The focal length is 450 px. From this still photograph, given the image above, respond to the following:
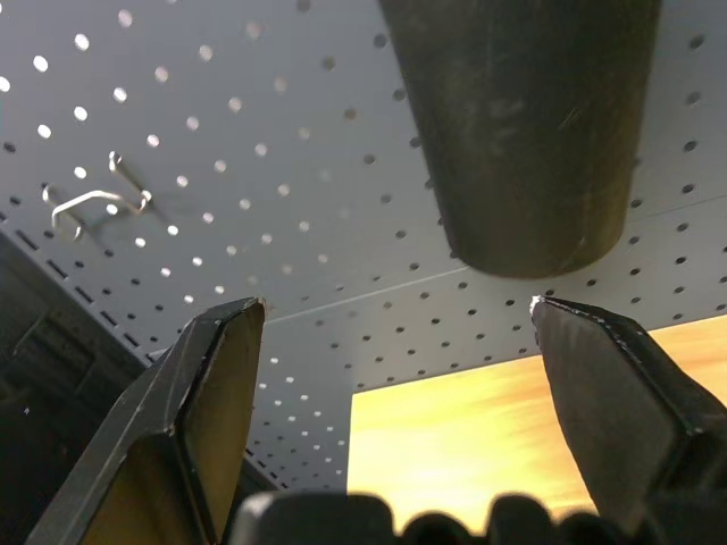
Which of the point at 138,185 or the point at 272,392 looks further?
the point at 272,392

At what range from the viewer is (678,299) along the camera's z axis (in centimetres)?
28.3

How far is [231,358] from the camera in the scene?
0.079 metres

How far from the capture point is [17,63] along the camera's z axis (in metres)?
0.198

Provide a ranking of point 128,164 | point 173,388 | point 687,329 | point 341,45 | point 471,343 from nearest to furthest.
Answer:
point 173,388
point 341,45
point 128,164
point 687,329
point 471,343

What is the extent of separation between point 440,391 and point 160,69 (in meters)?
0.255

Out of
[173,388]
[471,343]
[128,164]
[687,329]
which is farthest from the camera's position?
[471,343]

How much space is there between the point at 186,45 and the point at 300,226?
0.334 ft

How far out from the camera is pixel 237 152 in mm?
223

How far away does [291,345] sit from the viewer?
0.318 m

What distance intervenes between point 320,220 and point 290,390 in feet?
0.549

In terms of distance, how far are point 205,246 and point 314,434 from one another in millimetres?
220

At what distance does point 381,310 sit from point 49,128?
20.6 cm

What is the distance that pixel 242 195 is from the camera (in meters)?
0.238

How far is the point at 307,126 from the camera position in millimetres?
214

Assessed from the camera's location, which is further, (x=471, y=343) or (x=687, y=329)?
(x=471, y=343)

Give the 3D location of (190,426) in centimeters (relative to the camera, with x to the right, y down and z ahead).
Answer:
(-2.5, 2.2, 6.3)

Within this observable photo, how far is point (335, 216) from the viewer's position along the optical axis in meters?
0.246

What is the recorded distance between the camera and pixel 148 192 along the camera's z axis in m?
0.237

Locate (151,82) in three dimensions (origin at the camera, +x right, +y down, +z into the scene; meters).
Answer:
(-0.096, -0.088, 0.202)

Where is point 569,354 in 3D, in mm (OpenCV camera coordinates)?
(41, 16, 89)

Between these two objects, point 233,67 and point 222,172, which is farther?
point 222,172

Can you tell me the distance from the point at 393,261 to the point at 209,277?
114 millimetres
